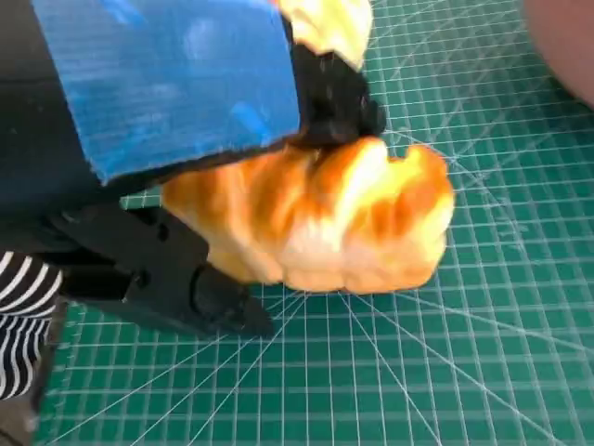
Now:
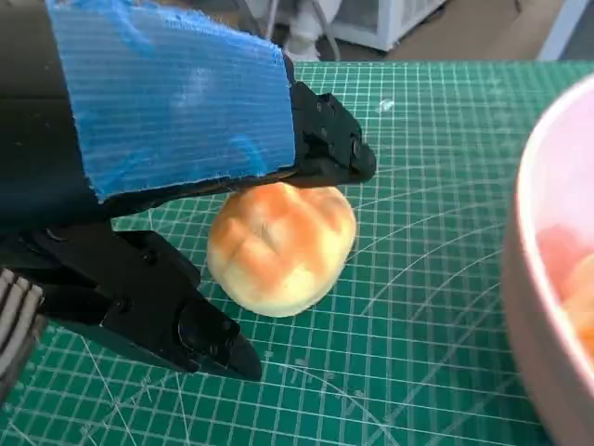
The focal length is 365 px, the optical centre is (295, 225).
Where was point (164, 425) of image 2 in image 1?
hidden
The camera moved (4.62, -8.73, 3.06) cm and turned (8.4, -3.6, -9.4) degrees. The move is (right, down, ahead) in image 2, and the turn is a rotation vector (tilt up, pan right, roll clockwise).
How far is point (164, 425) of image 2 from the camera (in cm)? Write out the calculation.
Match in image 1: hidden, so can't triangulate
Estimated depth ≈ 16.3 cm
